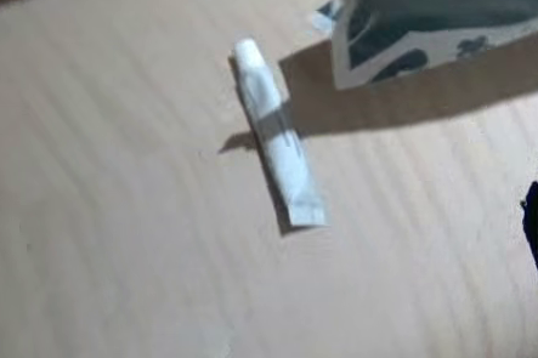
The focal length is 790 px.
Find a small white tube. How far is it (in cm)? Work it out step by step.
Pixel: (281, 153)
Edge pixels: (244, 40), (309, 229)
Apparent size = √((309 - 244)² + (229 - 40)²) = 200 px
Real size ≈ 7.5 cm
Depth = focal length · real size / apparent size = 790 · 7.5 / 200 = 29.6 cm
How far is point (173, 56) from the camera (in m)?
0.30
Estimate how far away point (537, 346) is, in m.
0.29
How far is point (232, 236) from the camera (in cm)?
27.5
